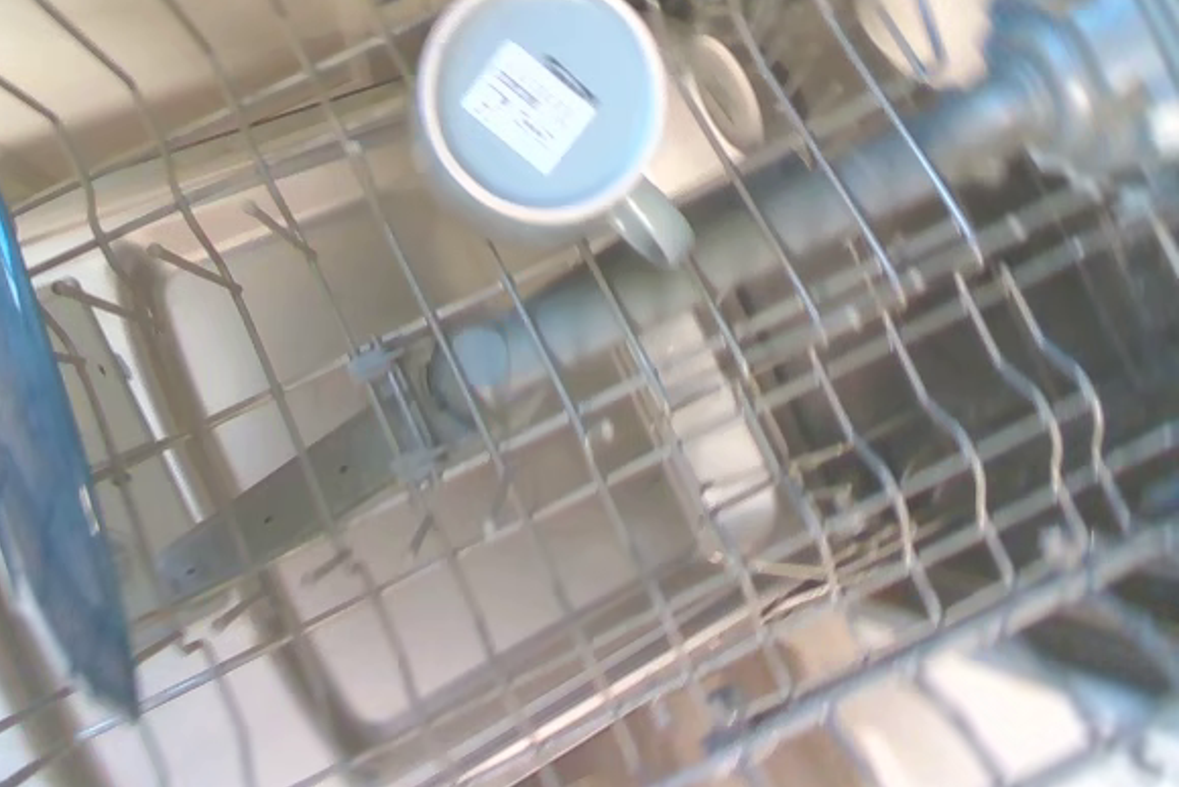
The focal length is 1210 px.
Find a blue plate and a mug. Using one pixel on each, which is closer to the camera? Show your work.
Blue plate: pixel (3, 409), depth ≈ 28.8 cm
Mug: pixel (541, 104), depth ≈ 37.4 cm
Compare the depths: 28.8 < 37.4
Closer to the camera: blue plate
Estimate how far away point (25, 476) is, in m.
0.287
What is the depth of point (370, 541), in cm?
74.4
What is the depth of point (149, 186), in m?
0.710
